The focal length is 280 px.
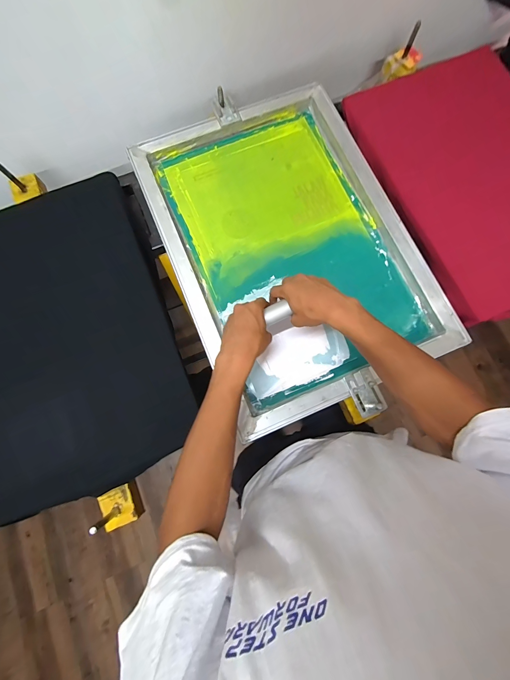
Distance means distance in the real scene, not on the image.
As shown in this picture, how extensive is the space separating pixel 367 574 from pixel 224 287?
0.48 metres

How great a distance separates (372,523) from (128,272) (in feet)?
1.90

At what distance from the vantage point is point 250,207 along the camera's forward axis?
0.61 metres

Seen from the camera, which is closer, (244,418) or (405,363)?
(405,363)

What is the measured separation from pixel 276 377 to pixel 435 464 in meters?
0.28

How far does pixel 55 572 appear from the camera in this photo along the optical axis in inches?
47.75

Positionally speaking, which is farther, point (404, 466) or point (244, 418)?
point (244, 418)

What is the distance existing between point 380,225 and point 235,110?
0.41 metres

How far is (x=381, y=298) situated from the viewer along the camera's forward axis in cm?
57.2

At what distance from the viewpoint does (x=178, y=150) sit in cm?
62.9

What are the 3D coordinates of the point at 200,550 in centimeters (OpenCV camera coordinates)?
(-5.2, 20.3, 27.0)

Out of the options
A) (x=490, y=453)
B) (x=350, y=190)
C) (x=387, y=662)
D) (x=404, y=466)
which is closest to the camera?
(x=387, y=662)

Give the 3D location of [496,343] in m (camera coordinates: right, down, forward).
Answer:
(1.231, 0.016, 1.426)

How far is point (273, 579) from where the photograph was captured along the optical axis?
8.99 inches

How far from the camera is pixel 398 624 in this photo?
16.7cm

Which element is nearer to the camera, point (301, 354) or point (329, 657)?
point (329, 657)

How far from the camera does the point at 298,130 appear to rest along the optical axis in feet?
2.12

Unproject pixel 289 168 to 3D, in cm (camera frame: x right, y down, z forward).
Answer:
(7.7, -38.8, 63.3)

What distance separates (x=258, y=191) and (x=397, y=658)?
689mm

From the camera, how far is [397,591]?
7.34 inches

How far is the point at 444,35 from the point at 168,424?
4.313 feet

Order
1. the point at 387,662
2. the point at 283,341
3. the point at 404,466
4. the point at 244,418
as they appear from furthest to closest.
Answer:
1. the point at 283,341
2. the point at 244,418
3. the point at 404,466
4. the point at 387,662

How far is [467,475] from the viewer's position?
0.899 feet
